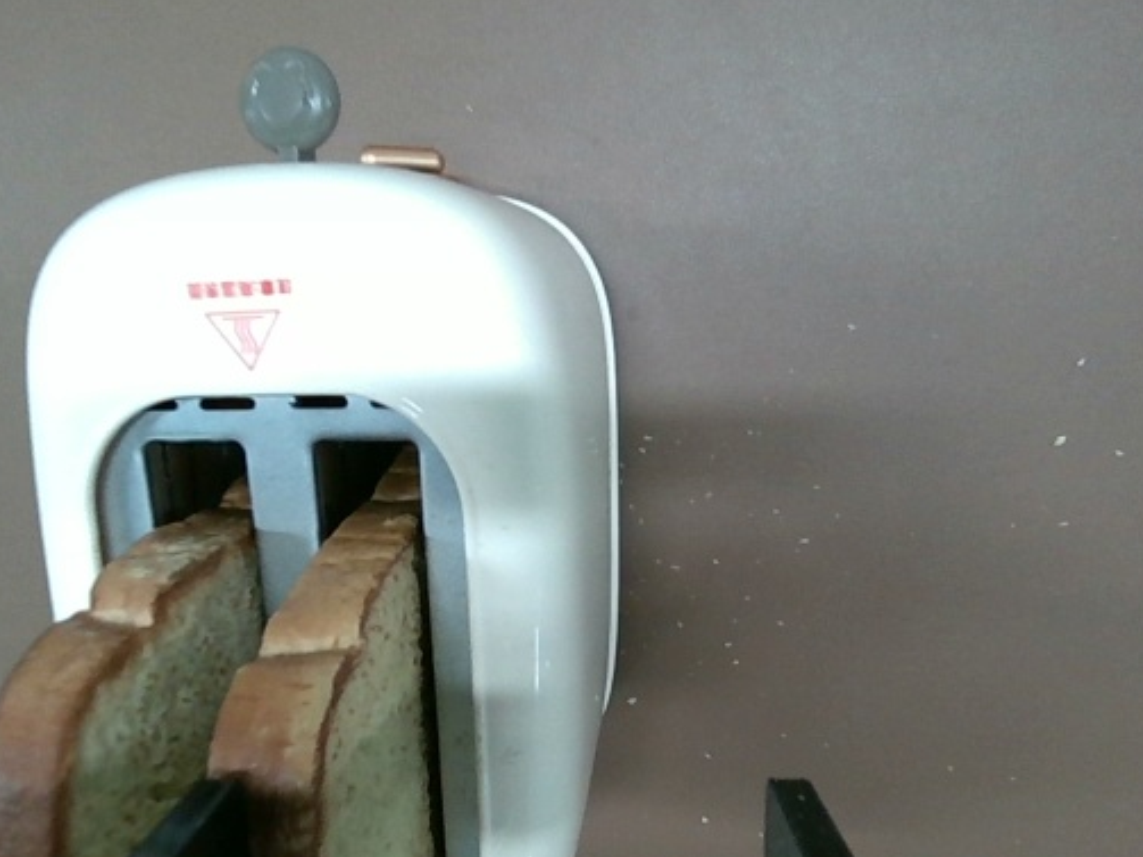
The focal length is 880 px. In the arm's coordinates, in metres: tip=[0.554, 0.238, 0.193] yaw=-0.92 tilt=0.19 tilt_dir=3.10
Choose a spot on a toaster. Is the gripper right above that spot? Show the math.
Toaster: pixel (271, 323)
Where the gripper would land: (541, 691)
Gap right in the image: about -0.057 m
Gap up in the image: about 0.085 m
Image right, in the arm's axes = (cos(yaw), sin(yaw)) = (cos(-0.92), sin(-0.92)) = (0.606, -0.796)
Image up, in the arm's axes = (-sin(yaw), cos(yaw)) = (0.796, 0.606)
Move = gap right * image right + gap up * image up = -0.057 * (0.606, -0.796) + 0.085 * (0.796, 0.606) = (0.033, 0.097) m
Target = tip + move = (0.554, 0.238) + (0.033, 0.097) = (0.587, 0.335) m
Length of the move = sqrt(0.033^2 + 0.097^2) = 0.102 m
Lined up (within 0.02 m)? 0.102 >= 0.02, so no
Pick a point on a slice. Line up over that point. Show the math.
Slice: pixel (105, 714)
Where the gripper would land: (541, 691)
Gap right in the image: about -0.070 m
Gap up in the image: about 0.020 m, ignoring height (the point only appears below the landing spot because of the viewpoint)
Image right, in the arm's axes = (cos(yaw), sin(yaw)) = (cos(-0.92), sin(-0.92)) = (0.606, -0.796)
Image up, in the arm's axes = (-sin(yaw), cos(yaw)) = (0.796, 0.606)
Move = gap right * image right + gap up * image up = -0.070 * (0.606, -0.796) + 0.020 * (0.796, 0.606) = (-0.027, 0.068) m
Target = tip + move = (0.554, 0.238) + (-0.027, 0.068) = (0.527, 0.306) m
Length of the move = sqrt((-0.027)^2 + 0.068^2) = 0.073 m
Lined up already (within 0.02 m)? 0.073 >= 0.02, so no
